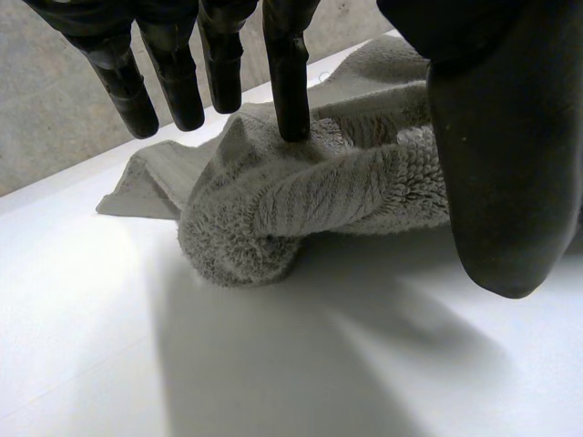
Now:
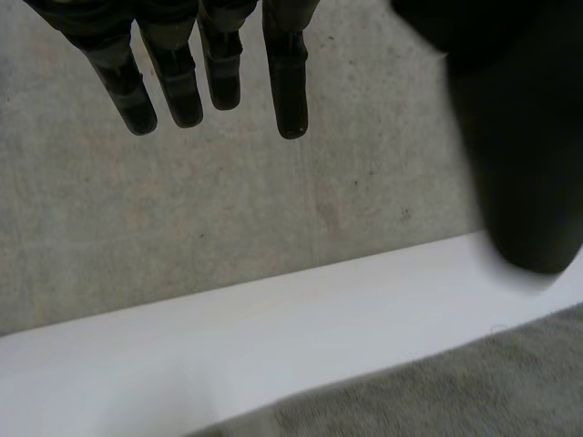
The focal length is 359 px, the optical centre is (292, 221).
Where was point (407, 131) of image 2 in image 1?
out of view
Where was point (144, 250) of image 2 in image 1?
[76, 98]
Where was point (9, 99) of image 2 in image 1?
out of view
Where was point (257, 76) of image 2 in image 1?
out of view
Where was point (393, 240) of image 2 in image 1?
[335, 42]
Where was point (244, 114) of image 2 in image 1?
out of view
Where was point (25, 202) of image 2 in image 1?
out of view
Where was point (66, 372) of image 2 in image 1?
[34, 209]
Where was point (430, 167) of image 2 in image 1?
out of view
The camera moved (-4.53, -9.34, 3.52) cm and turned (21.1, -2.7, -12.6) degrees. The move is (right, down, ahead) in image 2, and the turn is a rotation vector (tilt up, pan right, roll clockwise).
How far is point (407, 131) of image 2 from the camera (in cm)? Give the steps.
Match in image 1: out of view, so can't triangulate
Depth by eye: about 73.1 cm
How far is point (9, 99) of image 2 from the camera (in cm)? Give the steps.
Match in image 1: out of view, so can't triangulate
Depth by eye: about 51.1 cm
